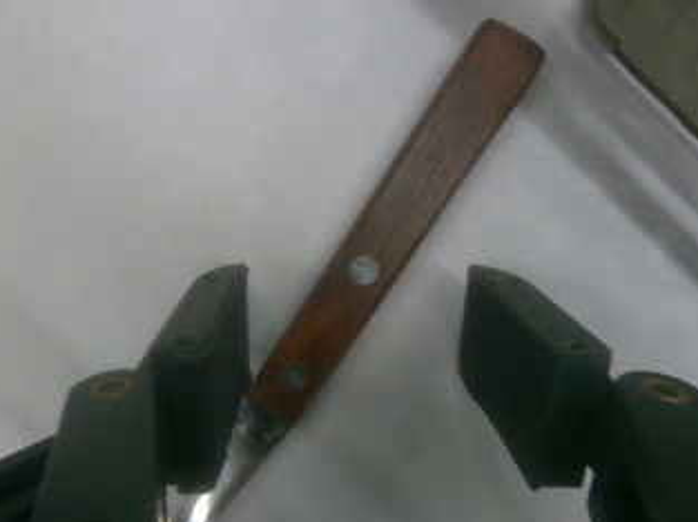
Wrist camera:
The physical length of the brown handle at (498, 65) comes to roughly 10 cm.
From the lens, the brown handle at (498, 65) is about 10 cm away.
